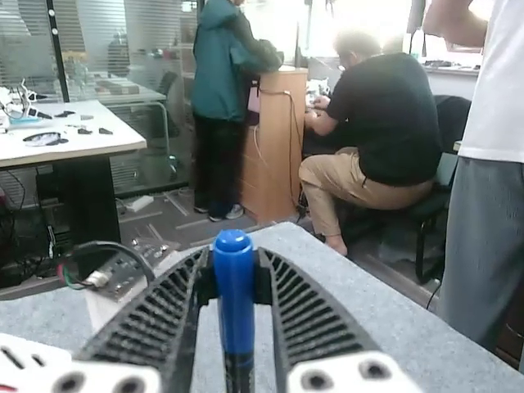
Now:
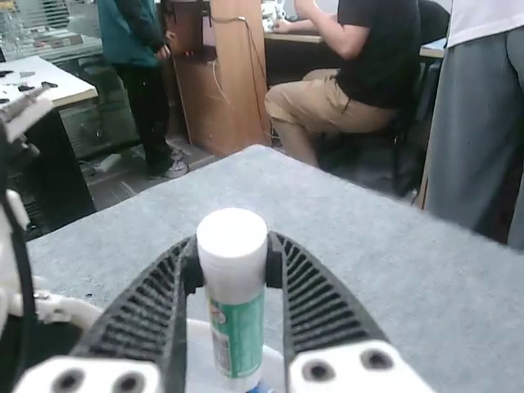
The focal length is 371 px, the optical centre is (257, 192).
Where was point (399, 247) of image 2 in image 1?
[417, 354]
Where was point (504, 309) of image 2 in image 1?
out of view
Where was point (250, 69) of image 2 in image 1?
[288, 137]
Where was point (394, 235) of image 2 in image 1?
[412, 339]
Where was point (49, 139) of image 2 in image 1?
[95, 180]
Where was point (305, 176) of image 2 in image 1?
[332, 261]
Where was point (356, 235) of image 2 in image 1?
[376, 333]
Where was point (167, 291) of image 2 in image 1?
on the gripper
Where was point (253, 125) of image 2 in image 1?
[283, 189]
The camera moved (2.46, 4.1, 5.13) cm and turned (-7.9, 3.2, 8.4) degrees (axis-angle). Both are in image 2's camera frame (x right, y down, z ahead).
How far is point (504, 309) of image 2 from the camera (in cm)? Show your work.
Same point in image 1: out of view, so can't triangulate
Depth by eye ≈ 38.3 cm
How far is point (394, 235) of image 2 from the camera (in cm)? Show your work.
Same point in image 1: (412, 339)
Lens distortion: small
Without the rotation = (412, 339) rotated by (7.9, -3.2, -8.4) degrees = (398, 259)
Shift in y = 259 - 235 = 24 px
Pixels from centre = 259 - 192 = 67 px
Depth = (focal length · move down - pixels from centre · move ahead) / shift = (371 · 4.1 - 67 · 5.13) / 24 = (1521.1 - 343.71) / 24 = 1177.39 / 24 = 49.1 cm
